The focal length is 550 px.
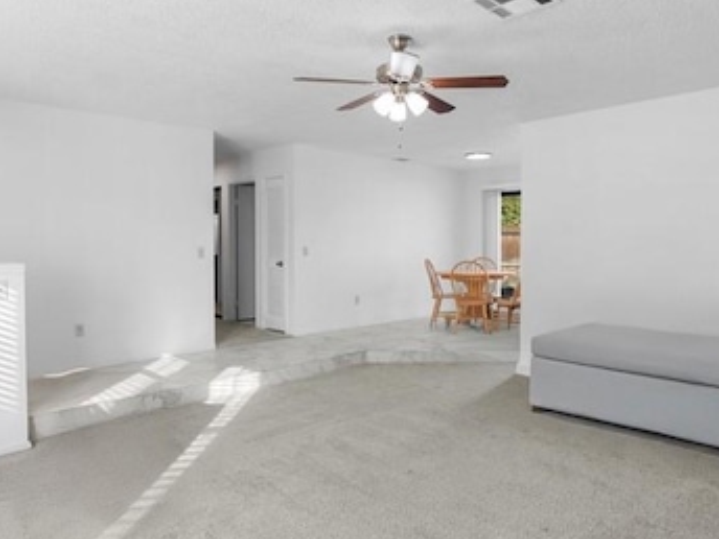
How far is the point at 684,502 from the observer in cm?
260

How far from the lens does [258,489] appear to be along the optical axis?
2.80 metres

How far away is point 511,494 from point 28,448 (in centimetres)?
280

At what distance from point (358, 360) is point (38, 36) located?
380cm

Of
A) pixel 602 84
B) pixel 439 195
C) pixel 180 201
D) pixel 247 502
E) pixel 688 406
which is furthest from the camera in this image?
pixel 439 195

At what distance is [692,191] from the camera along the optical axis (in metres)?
4.17

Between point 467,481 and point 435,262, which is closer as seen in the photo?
point 467,481

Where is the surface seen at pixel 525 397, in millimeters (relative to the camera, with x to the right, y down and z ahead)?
(1306, 997, 4326)

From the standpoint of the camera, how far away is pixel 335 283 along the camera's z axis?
694 centimetres

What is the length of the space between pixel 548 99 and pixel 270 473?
11.1 ft

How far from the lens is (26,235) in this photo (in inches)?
180

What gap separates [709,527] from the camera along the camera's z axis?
2.37 m

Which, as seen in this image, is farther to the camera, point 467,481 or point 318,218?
point 318,218

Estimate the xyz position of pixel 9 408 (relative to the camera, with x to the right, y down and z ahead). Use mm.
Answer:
(-2046, 809, 3338)

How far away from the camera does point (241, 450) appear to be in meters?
3.33

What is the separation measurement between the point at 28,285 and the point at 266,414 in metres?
2.31

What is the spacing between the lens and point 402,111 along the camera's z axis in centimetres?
314

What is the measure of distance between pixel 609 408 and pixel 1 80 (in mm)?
4697

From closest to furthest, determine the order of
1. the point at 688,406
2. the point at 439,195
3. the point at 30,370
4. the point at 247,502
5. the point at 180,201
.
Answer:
the point at 247,502 → the point at 688,406 → the point at 30,370 → the point at 180,201 → the point at 439,195

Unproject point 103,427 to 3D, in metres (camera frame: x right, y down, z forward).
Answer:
(-1.69, 1.04, 3.77)

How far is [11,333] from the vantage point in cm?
331

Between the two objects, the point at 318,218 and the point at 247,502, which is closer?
the point at 247,502

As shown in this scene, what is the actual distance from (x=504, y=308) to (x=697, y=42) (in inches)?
190
